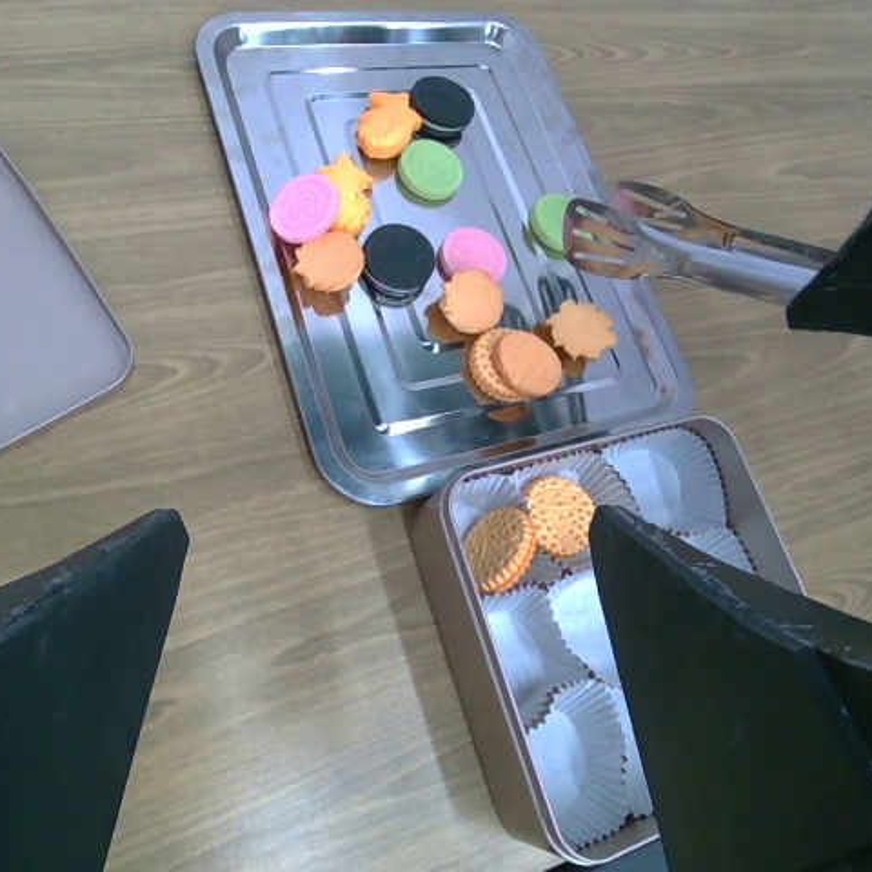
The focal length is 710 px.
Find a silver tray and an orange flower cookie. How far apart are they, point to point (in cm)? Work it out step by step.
Silver tray: at (393, 418), depth ≈ 41.2 cm
Orange flower cookie: at (389, 126), depth ≈ 46.5 cm
Difference across the image ≈ 19.4 cm
Depth difference = 46.5 − 41.2 = 5.3 cm
Distance = √(difference across the image² + depth difference²) = √(19.4² + 5.3²) = 20.1 cm
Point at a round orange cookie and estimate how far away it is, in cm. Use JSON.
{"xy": [502, 544], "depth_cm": 36.6}
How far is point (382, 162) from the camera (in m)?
0.473
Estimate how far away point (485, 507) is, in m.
0.393
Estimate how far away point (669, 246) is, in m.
0.378
